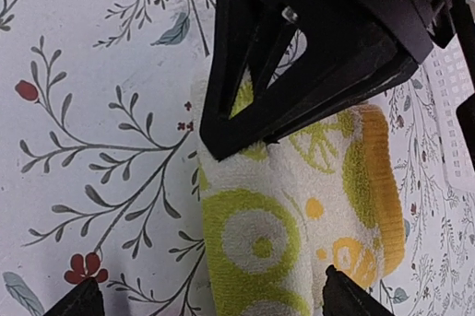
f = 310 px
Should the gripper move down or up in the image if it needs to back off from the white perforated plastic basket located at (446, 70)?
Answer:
down
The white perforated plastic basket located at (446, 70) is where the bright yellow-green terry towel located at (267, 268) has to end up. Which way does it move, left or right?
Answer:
right
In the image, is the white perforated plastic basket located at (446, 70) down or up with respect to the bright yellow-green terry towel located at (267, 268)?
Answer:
up
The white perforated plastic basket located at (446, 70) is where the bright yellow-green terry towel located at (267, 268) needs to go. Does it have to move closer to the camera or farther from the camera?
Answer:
farther
